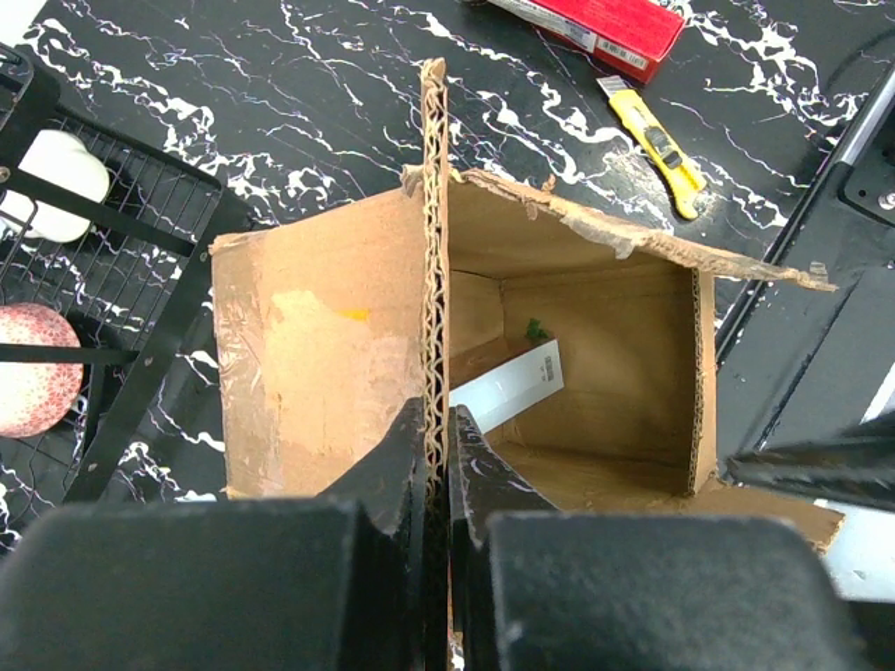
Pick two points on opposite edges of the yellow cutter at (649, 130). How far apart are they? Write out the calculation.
Real span ≈ 13.3 cm
Edges: (614, 75), (695, 201)
Apparent span = √((695 − 614)² + (201 − 75)²) = 150 px
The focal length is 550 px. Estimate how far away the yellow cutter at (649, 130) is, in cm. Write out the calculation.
Distance from the camera = focal length × real span ÷ apparent span = 550 × 13.3 ÷ 150 = 48.8 cm
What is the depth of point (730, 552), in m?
0.034
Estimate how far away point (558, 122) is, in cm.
48.5
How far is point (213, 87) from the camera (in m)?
0.510
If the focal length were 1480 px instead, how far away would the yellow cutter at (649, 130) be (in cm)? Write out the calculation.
Distance from the camera = focal length × real span ÷ apparent span = 1480 × 13.3 ÷ 150 = 131.2 cm
